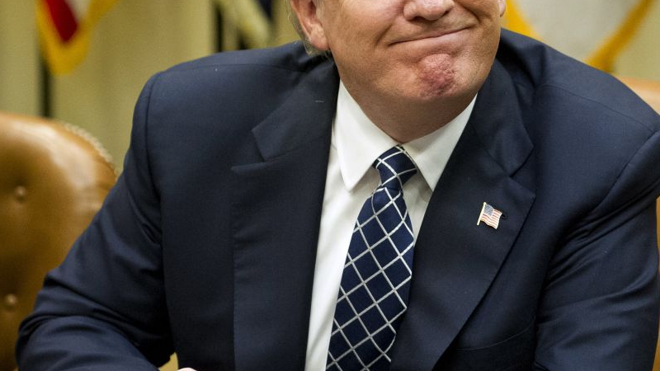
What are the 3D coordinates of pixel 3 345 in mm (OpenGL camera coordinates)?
(-640, -313, -2540)

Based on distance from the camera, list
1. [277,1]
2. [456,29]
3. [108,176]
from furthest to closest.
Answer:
[277,1]
[108,176]
[456,29]

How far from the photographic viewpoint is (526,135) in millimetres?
1836

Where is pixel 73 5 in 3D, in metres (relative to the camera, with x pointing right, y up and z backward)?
(-0.85, 0.60, -4.21)

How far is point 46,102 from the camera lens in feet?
15.0

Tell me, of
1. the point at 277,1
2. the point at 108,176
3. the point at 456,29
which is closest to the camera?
the point at 456,29

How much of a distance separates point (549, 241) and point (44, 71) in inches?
124

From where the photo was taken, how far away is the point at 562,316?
1738mm

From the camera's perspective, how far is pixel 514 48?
197 cm

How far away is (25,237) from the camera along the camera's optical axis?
8.04 feet

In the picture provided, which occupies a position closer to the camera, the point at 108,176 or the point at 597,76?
the point at 597,76

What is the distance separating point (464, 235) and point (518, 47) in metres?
0.36

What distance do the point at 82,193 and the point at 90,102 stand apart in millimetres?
2579

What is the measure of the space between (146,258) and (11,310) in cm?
66

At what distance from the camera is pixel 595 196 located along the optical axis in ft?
5.72

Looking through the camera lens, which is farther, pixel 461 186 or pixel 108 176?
pixel 108 176

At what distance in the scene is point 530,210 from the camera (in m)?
1.78

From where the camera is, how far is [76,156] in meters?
2.41

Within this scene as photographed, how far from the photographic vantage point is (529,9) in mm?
3461

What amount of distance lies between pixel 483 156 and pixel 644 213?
24cm

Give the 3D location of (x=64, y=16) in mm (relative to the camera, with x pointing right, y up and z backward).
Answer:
(-873, 559, -4212)

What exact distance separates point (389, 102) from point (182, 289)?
43 cm
